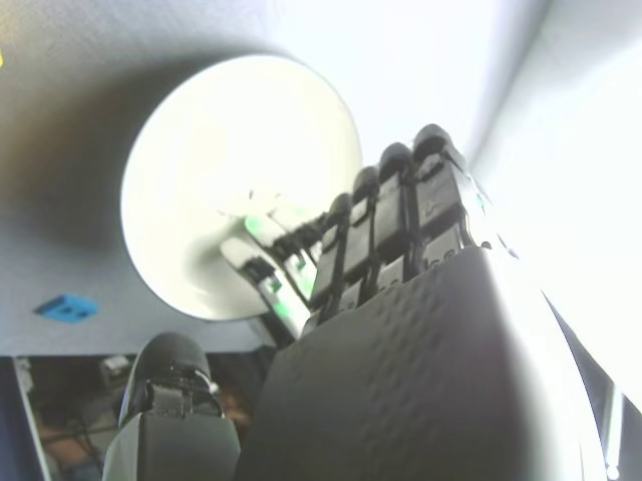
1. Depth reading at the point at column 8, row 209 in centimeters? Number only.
18.3
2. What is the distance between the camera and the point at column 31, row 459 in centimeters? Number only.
43.4
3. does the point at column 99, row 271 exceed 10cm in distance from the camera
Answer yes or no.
yes
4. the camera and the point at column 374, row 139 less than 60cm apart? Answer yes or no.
yes
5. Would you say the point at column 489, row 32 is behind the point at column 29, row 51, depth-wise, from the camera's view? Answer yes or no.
yes
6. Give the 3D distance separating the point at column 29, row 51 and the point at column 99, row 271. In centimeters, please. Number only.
18.8
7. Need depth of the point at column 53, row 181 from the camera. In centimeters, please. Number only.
18.6
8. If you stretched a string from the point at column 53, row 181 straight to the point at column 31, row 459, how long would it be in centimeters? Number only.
48.2
